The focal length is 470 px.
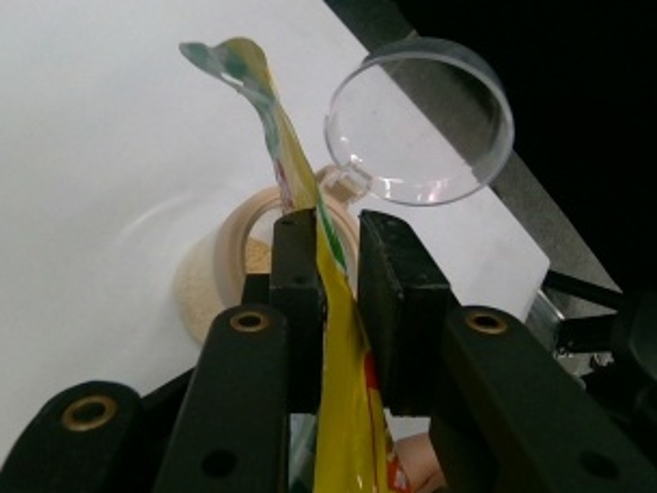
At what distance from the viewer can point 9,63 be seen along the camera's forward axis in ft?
0.854

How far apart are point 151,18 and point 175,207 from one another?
0.458 ft

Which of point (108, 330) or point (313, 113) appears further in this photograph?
point (313, 113)

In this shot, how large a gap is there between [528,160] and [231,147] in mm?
1278

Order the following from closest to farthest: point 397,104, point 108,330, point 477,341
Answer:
1. point 477,341
2. point 397,104
3. point 108,330

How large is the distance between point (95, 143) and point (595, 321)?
150.8 centimetres

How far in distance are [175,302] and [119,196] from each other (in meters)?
0.073

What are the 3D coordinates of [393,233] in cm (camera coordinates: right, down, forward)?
(1.3, -0.3, 10.0)

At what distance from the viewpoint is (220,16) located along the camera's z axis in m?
0.347

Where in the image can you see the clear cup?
(421, 119)

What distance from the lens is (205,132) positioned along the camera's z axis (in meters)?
0.318

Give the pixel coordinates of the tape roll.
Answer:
(212, 276)

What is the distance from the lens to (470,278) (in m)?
0.417

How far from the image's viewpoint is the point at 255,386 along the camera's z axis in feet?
0.199

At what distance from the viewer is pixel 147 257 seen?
0.277 meters

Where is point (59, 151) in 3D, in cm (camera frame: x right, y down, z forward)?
(-16.0, -5.6, 26.4)

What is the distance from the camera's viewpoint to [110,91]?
289 mm

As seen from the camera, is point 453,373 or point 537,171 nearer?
point 453,373

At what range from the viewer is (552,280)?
145.0 centimetres
